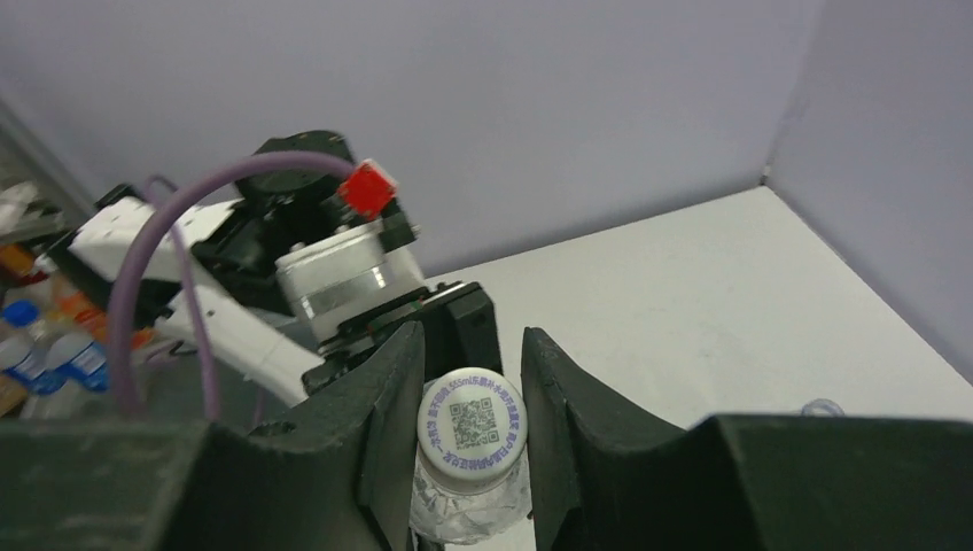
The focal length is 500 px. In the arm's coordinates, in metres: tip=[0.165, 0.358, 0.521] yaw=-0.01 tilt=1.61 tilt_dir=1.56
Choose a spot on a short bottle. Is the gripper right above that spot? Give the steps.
Short bottle: at (471, 482)
Spot straight below the gripper: below the picture
Gap right in the picture ≈ -0.001 m
Gap up in the picture ≈ -0.042 m (measured parallel to the ground, though from here the point appears above the landing spot)
Picture right, in the arm's axes = (cos(yaw), sin(yaw)) = (cos(-0.01), sin(-0.01)) = (1.000, -0.010)
Picture up, in the arm's axes = (-sin(yaw), cos(yaw)) = (0.010, 1.000)
Move = gap right * picture right + gap up * picture up = -0.001 * (1.000, -0.010) + (-0.042) * (0.010, 1.000) = (-0.001, -0.042) m
Goal = tip + move = (0.165, 0.358) + (-0.001, -0.042) = (0.164, 0.316) m
Length of the move = sqrt((-0.001)^2 + (-0.042)^2) = 0.042 m
Lined up (within 0.02 m)? 0.042 >= 0.02, so no
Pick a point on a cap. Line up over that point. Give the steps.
Cap: at (471, 425)
Spot straight below the gripper: below the picture
Gap right in the picture ≈ 0.000 m
Gap up in the picture ≈ -0.029 m (measured parallel to the ground, though from here the point appears above the landing spot)
Picture right, in the arm's axes = (cos(yaw), sin(yaw)) = (cos(-0.01), sin(-0.01)) = (1.000, -0.010)
Picture up, in the arm's axes = (-sin(yaw), cos(yaw)) = (0.010, 1.000)
Move = gap right * picture right + gap up * picture up = 0.000 * (1.000, -0.010) + (-0.029) * (0.010, 1.000) = (0.000, -0.029) m
Goal = tip + move = (0.165, 0.358) + (0.000, -0.029) = (0.165, 0.329) m
Length of the move = sqrt(0.000^2 + (-0.029)^2) = 0.029 m
Lined up already (within 0.02 m)? 0.029 >= 0.02, so no
